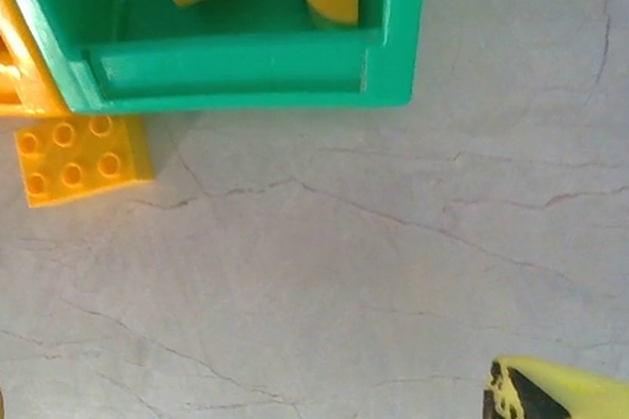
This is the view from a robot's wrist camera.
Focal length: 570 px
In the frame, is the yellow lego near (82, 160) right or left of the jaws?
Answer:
Left
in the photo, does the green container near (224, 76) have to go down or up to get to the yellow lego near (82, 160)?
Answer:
Down
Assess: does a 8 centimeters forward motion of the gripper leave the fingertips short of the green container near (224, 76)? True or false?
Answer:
True
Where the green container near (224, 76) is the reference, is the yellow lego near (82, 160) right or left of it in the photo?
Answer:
Left
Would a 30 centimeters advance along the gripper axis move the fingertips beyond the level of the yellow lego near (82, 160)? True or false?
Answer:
True
